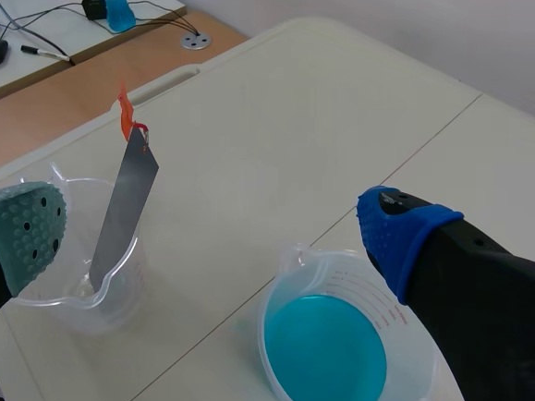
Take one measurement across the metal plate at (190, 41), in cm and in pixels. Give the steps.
Actual size ≈ 7.3 cm
Opposite edges: (181, 41), (211, 41)
Size in pixels = 211 - 181 = 30 px
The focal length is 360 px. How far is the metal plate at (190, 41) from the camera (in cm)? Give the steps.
Depth = focal length × actual size / size in pixels = 360 × 7.3 / 30 = 87.6 cm
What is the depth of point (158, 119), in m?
0.402
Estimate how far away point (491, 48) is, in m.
0.508
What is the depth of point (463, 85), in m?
0.425
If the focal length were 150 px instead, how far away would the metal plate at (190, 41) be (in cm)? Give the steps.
Depth = focal length × actual size / size in pixels = 150 × 7.3 / 30 = 36.5 cm
